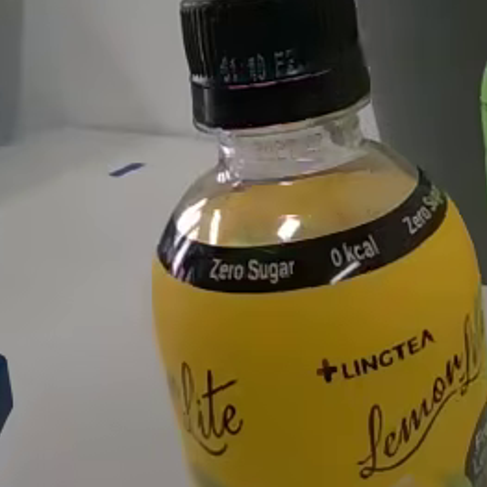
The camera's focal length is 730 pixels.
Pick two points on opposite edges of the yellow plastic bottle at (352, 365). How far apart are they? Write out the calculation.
Physical span ≈ 5.8 cm
Endpoints: (167, 385), (485, 352)
Span in the image = √((485 - 167)² + (385 - 352)²) = 320 px
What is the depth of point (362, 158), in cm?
12.6
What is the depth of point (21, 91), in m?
0.97
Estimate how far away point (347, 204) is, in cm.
11.8
